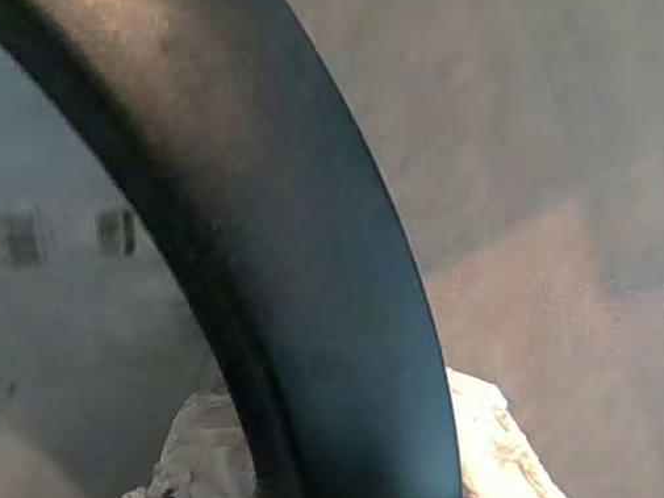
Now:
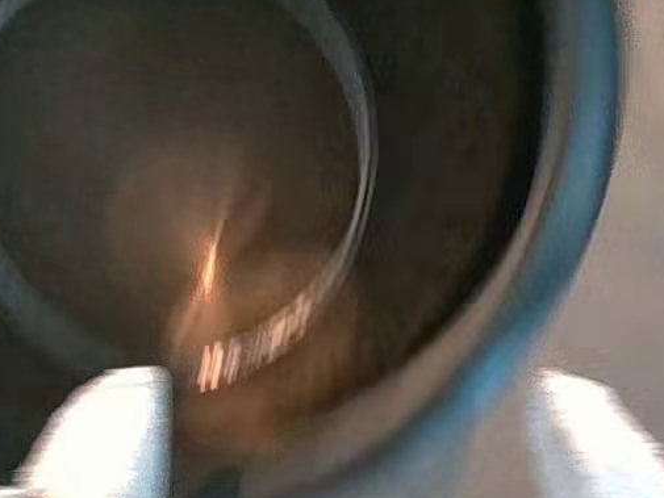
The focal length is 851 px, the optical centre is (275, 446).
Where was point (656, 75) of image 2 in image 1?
out of view
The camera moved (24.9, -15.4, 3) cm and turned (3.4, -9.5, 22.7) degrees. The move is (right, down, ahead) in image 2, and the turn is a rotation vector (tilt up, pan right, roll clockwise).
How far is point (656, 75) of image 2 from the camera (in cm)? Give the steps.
In image 1: out of view, so can't triangulate
Depth ≈ 49.8 cm
